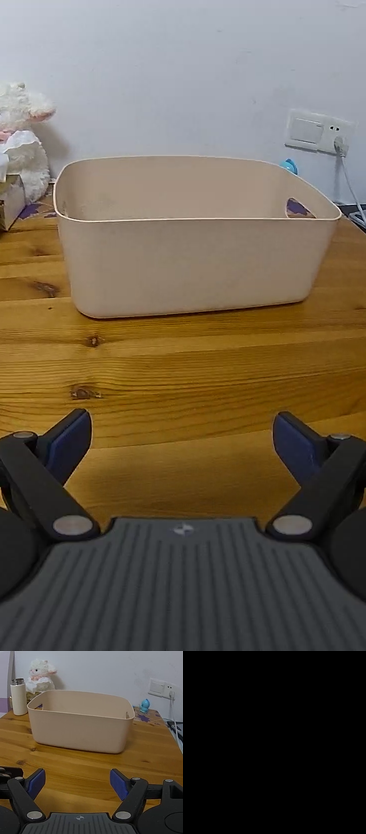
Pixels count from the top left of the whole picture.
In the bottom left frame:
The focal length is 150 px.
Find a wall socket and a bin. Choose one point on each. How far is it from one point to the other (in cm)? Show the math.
Wall socket: at (162, 689), depth ≈ 70.1 cm
Bin: at (81, 720), depth ≈ 35.5 cm
Difference across the image ≈ 49.4 cm
Depth difference = 70.1 − 35.5 = 34.6 cm
Straight-line distance = √(difference across the image² + depth difference²) = √(49.4² + 34.6²) = 60.3 cm
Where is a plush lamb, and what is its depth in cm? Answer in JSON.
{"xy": [40, 678], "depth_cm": 68.3}
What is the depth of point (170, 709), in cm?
74.9
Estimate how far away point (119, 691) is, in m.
0.765
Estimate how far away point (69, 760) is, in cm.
38.9
